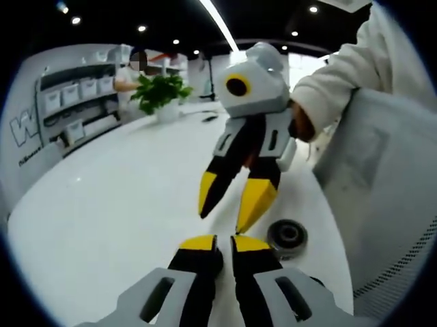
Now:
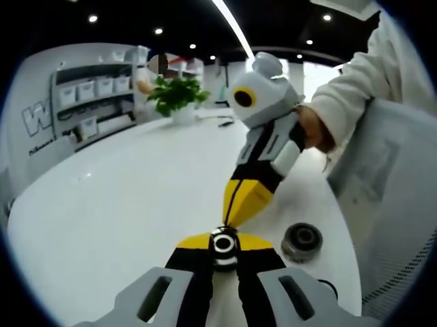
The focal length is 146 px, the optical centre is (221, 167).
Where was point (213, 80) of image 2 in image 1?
[197, 75]
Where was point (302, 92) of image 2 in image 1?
[288, 83]
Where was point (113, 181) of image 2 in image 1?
[99, 186]
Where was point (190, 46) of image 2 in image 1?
[174, 42]
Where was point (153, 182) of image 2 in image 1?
[137, 184]
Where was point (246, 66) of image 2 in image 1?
[231, 59]
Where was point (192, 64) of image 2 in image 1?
[175, 60]
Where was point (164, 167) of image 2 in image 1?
[147, 168]
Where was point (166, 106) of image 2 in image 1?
[150, 104]
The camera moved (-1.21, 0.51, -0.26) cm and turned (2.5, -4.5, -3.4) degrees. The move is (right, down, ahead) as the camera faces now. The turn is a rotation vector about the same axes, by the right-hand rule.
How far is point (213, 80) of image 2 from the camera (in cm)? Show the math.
In image 1: (197, 75)
Lens distortion: too large to triangulate
Depth by eye ≈ 434.2 cm
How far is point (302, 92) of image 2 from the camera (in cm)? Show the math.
In image 1: (288, 83)
Lens distortion: too large to triangulate
Depth by eye ≈ 384.8 cm
